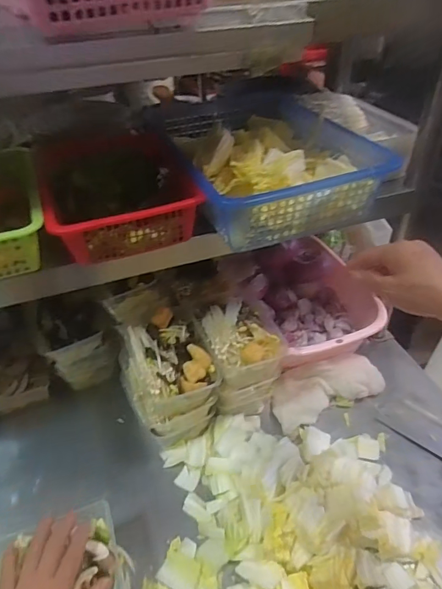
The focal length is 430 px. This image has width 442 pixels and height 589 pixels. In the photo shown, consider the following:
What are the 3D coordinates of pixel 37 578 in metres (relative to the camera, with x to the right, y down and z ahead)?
(-0.192, 0.297, 0.448)

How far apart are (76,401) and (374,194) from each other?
2.028 ft

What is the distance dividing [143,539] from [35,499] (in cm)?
17.6

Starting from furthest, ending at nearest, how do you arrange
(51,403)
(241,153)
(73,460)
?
(51,403)
(73,460)
(241,153)

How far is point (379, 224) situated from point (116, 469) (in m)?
0.731

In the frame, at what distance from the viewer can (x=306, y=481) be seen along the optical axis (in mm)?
618

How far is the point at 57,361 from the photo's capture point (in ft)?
2.336

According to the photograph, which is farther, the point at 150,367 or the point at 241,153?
the point at 150,367

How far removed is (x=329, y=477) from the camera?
0.619 meters

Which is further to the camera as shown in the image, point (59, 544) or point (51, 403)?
point (51, 403)

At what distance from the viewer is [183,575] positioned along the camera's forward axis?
0.559m

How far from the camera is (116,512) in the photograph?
2.097 ft

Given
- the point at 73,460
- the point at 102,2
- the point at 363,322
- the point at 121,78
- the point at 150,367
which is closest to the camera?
the point at 102,2

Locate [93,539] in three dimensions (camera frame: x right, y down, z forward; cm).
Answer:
(-15.2, 29.3, 51.3)

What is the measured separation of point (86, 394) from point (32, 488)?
0.188m

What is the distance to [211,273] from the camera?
0.813 metres

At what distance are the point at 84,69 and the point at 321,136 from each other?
1.194ft

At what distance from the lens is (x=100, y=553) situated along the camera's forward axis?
0.504 meters

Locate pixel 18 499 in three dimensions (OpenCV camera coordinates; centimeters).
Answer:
(-30.6, 30.9, 64.6)

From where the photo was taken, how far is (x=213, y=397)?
0.665 meters

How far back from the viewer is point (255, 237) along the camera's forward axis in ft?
1.777

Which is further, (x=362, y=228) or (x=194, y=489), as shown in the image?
(x=362, y=228)

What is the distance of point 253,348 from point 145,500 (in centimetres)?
28.7
